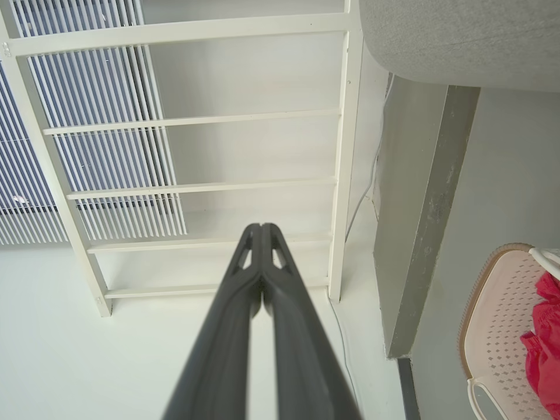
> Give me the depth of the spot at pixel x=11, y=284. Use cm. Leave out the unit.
99.5
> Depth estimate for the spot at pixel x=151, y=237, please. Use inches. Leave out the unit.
38.3
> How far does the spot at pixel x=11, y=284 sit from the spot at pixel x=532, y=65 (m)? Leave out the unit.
1.494
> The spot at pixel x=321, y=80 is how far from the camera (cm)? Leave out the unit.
93.3
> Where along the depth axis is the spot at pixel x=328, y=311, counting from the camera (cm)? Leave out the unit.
101.3
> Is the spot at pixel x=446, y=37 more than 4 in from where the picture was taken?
Yes
